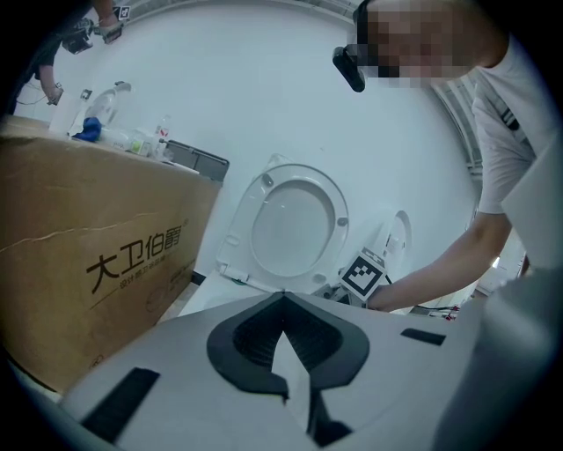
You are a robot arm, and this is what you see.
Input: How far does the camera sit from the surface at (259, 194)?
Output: roughly 0.369 metres
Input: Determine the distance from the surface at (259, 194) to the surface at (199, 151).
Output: roughly 0.353 metres
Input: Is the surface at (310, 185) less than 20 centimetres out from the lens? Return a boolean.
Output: false
